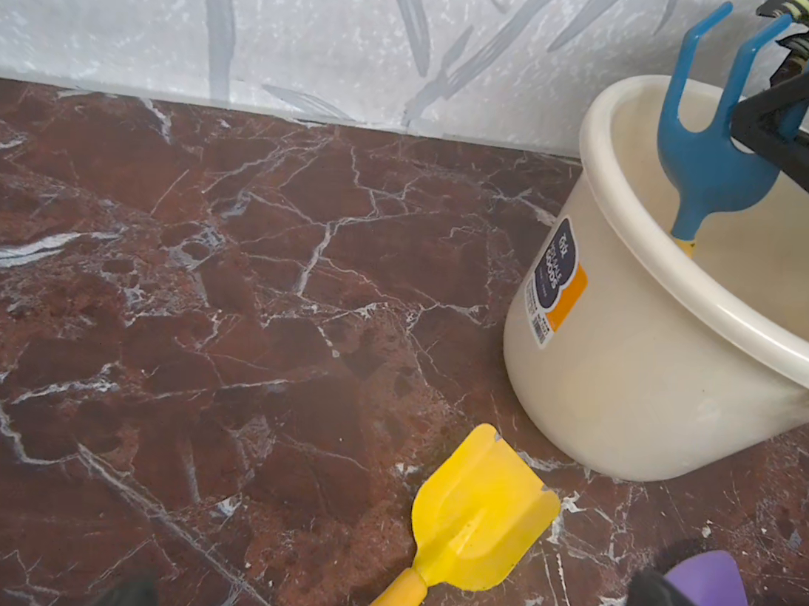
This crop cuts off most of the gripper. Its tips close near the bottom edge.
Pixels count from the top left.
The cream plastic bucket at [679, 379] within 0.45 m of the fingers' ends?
yes
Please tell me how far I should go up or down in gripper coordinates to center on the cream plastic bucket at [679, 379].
0.048 m down
